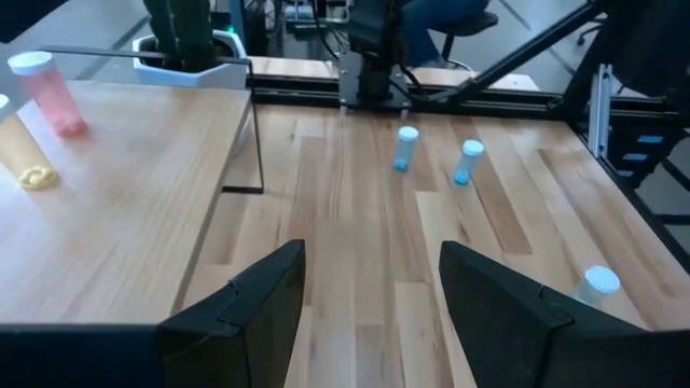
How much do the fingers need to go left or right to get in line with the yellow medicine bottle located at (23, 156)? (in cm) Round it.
left by 23 centimetres
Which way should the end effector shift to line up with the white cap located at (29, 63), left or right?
left
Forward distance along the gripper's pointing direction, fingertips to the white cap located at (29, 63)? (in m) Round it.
approx. 0.17 metres
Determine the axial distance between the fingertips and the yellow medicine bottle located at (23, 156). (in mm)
approx. 133 millimetres
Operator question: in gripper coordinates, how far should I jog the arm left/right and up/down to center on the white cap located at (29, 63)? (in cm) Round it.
left by 24 centimetres, up by 6 centimetres
